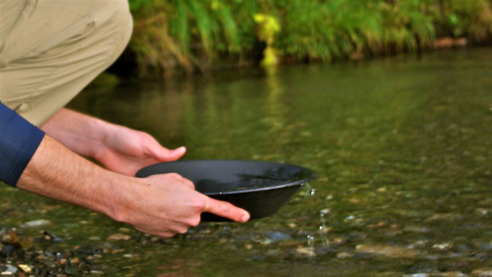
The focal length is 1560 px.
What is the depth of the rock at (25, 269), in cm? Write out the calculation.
Edge pixels: (17, 266), (32, 270)
True span ~ 2.1 cm
Apparent span = sqrt((32 - 17)**2 + (270 - 266)**2) = 16 px
Distance from the camera = focal length * true span / apparent span = 1560 * 2.1 / 16 = 204.8 cm
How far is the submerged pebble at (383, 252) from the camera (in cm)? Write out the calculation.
Edge pixels: (355, 249), (418, 253)
True span ~ 8.7 cm
Apparent span = sqrt((418 - 355)**2 + (253 - 249)**2) = 63 px
Distance from the camera = focal length * true span / apparent span = 1560 * 8.7 / 63 = 215.4 cm
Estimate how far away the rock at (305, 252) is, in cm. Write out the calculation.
Edge pixels: (295, 250), (315, 253)
True span ~ 2.8 cm
Apparent span = sqrt((315 - 295)**2 + (253 - 250)**2) = 20 px
Distance from the camera = focal length * true span / apparent span = 1560 * 2.8 / 20 = 218.4 cm
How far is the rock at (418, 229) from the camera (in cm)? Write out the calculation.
Edge pixels: (403, 228), (429, 230)
True span ~ 3.7 cm
Apparent span = sqrt((429 - 403)**2 + (230 - 228)**2) = 26 px
Distance from the camera = focal length * true span / apparent span = 1560 * 3.7 / 26 = 222.0 cm
